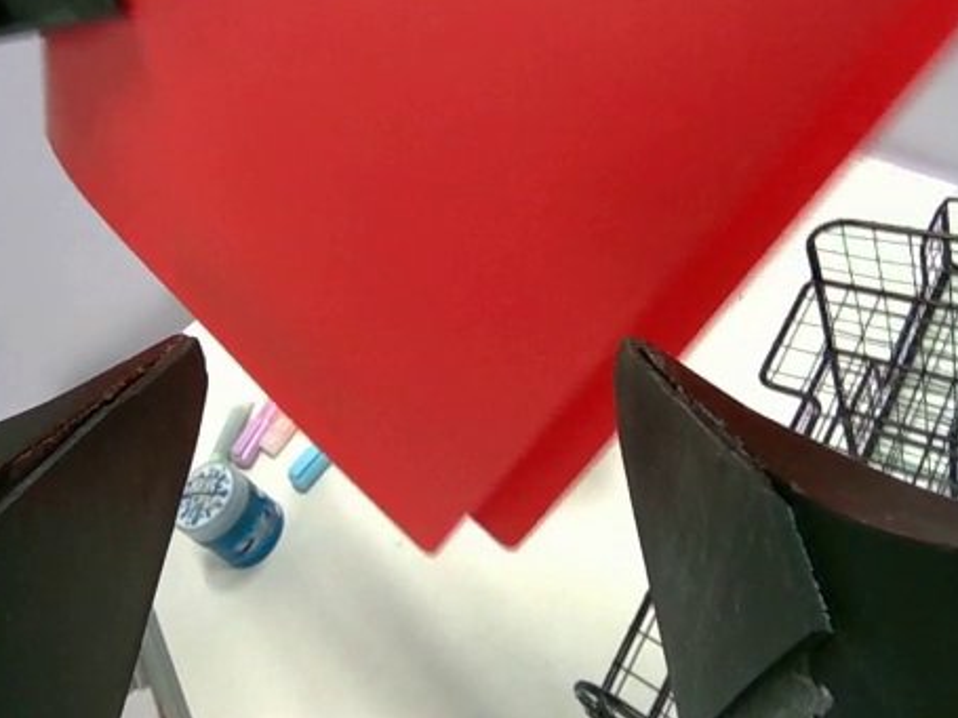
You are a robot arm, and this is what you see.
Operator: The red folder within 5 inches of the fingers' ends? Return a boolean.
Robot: True
